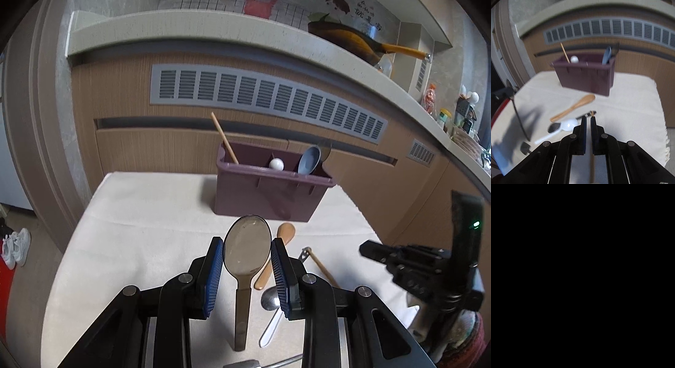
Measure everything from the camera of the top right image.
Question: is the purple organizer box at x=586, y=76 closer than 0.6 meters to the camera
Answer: yes

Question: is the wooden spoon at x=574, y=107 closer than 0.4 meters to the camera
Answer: yes

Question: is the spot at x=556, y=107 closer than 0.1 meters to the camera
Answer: no

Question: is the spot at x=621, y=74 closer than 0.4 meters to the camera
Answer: yes

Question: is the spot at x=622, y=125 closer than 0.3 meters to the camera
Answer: yes

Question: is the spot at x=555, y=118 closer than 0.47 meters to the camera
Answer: yes

